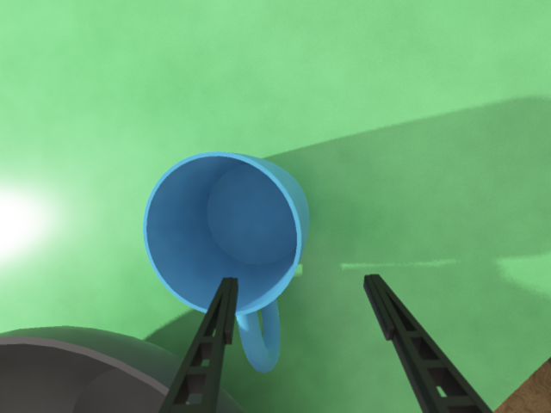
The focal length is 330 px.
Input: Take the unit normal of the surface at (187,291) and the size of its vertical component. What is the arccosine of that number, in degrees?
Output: 90°
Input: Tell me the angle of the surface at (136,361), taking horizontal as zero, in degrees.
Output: 81°
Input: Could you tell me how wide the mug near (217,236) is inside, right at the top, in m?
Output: 0.07 metres
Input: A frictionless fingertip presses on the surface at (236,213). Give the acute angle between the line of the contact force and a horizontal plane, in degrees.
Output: 90°
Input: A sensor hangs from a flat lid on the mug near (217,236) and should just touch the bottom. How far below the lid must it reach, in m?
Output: 0.06 metres
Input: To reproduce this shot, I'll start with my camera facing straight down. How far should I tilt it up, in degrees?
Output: 15°
